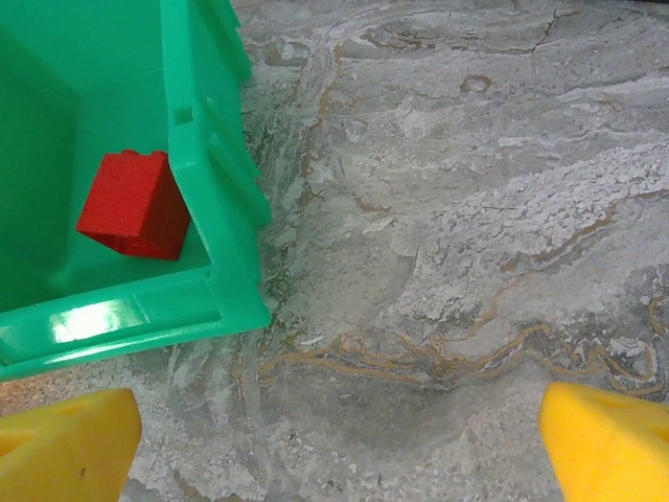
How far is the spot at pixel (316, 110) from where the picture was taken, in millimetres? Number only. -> 212
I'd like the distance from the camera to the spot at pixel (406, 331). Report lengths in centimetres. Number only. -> 16.7
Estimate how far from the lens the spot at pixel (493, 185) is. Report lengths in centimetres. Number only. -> 18.0
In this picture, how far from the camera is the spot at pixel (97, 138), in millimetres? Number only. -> 229
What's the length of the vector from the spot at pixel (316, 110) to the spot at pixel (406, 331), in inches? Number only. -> 4.8
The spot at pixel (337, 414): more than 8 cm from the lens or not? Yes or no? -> yes
